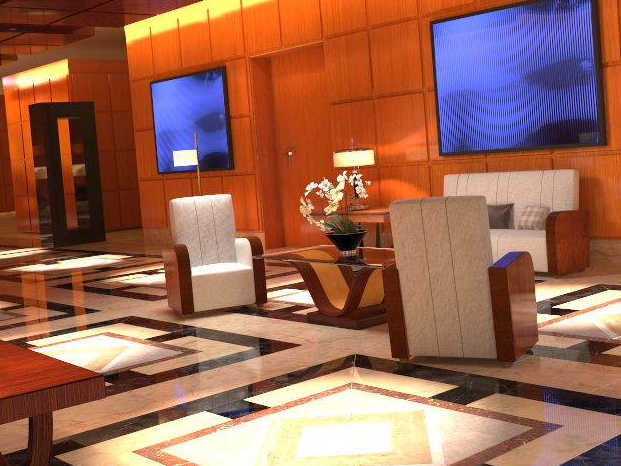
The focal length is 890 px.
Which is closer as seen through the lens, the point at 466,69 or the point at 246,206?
the point at 466,69

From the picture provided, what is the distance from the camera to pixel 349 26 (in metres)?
10.4

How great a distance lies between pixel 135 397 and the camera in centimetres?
493

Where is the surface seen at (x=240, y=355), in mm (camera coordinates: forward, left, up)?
(5761, 449, -786)

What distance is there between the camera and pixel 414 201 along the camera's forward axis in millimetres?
4897

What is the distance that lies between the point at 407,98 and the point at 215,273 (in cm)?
362

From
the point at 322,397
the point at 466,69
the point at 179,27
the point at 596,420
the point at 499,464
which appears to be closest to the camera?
the point at 499,464

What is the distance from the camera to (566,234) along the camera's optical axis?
25.6 feet

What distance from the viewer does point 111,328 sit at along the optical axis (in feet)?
23.4

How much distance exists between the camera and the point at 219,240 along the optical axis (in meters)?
7.74

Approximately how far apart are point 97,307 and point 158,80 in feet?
20.2

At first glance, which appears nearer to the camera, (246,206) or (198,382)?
(198,382)

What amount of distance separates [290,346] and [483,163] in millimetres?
4031

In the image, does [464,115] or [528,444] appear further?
[464,115]

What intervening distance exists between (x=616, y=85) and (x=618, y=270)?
1672 millimetres

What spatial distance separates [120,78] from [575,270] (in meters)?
12.4

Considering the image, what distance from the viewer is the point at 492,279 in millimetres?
4776

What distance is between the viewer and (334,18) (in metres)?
10.6

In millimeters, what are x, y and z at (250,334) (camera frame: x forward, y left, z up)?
(6422, 429, -727)

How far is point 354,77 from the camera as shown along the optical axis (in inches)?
411

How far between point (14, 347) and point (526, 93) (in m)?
6.09

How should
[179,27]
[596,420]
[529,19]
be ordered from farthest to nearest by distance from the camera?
[179,27] → [529,19] → [596,420]

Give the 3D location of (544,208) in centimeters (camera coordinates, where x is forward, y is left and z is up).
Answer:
(818, -218, 23)
